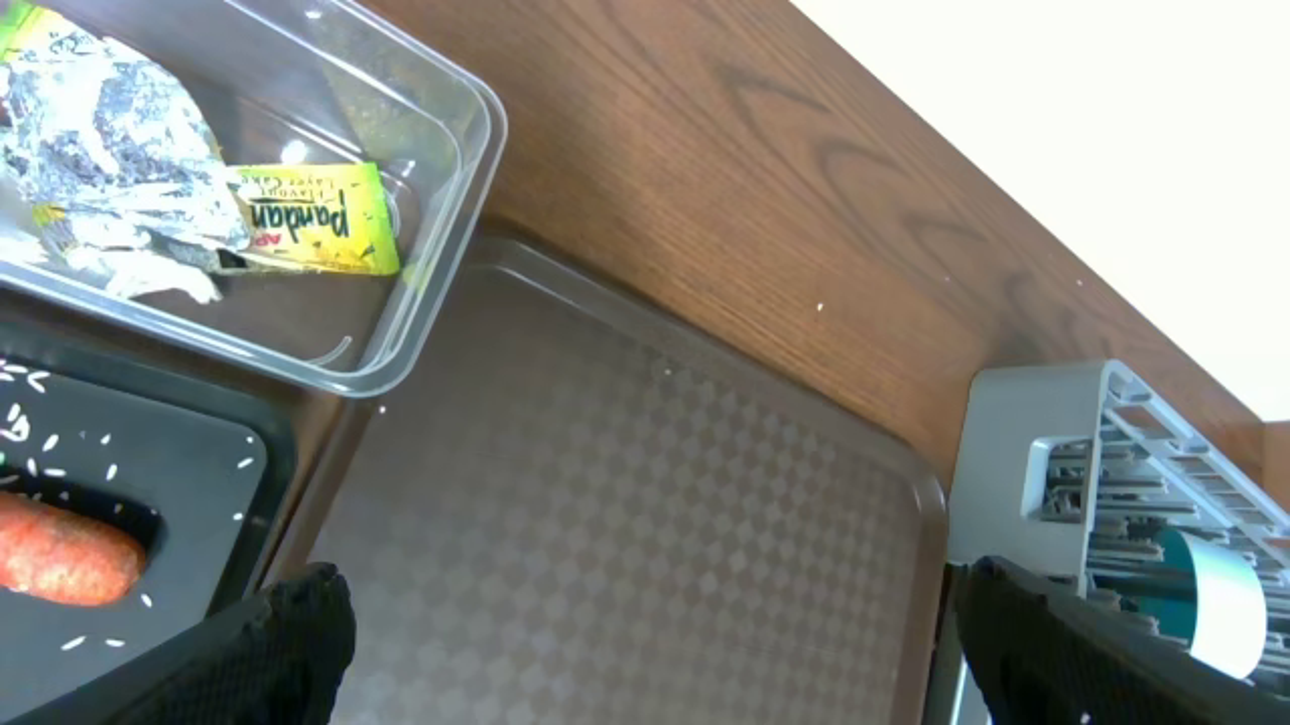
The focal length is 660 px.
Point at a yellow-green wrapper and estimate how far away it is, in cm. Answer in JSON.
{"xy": [313, 212], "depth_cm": 29.7}
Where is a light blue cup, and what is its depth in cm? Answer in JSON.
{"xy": [1210, 593], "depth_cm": 47.2}
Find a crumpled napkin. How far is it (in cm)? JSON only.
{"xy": [101, 121], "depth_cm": 23.6}
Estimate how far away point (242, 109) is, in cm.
29.5
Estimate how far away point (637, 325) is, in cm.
38.4
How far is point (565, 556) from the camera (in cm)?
34.3
